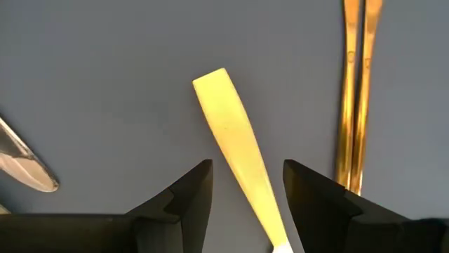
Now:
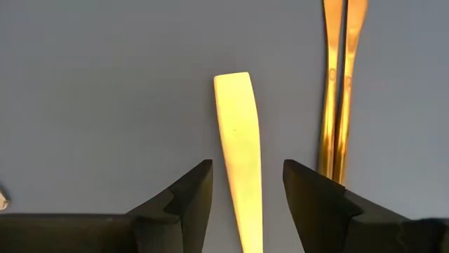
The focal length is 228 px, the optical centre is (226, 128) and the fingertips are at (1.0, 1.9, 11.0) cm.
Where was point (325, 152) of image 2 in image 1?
[344, 137]
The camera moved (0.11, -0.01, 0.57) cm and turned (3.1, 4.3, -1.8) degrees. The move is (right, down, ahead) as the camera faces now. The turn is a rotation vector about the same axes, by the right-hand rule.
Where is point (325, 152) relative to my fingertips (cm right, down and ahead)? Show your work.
In image 1: (344, 137)
Lens distortion: small
Without the rotation = (344, 137) rotated by (-3.1, -4.3, 1.8) degrees = (323, 152)
Parallax in x = 323 − 325 = -2 px, too small to triangulate
Depth by eye ≈ 14.0 cm
Right of the camera = (x − centre x) × depth / focal length = (325 − 226) × 14.0 / 228 = 6.1 cm
Down from the camera = (y − centre y) × depth / focal length = (152 − 128) × 14.0 / 228 = 1.5 cm
From the fingertips = (right, down, depth) − fingertips = (6.1, 1.5, 14.0) − (1.0, 1.9, 11.0) = (5.1, -0.4, 3.0) cm
Would closing now pinch that exact spot? no
